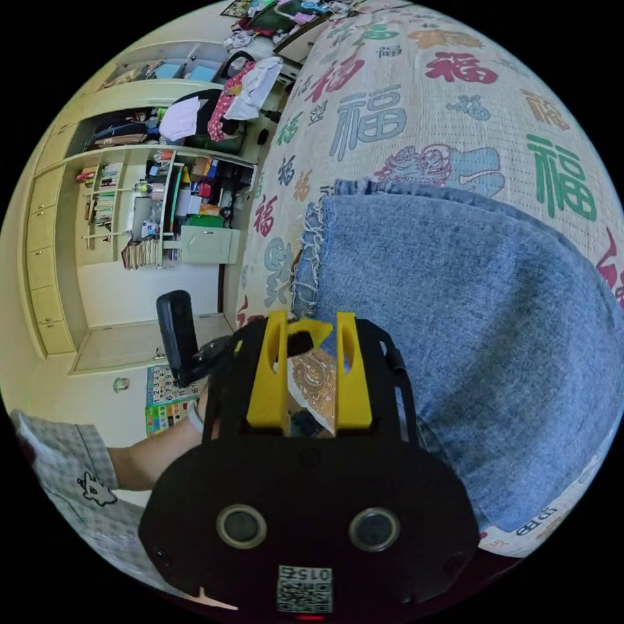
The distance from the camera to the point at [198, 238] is 62.3 inches.
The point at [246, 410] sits 2.4 inches from the camera.
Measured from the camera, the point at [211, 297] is 101.1 inches away.
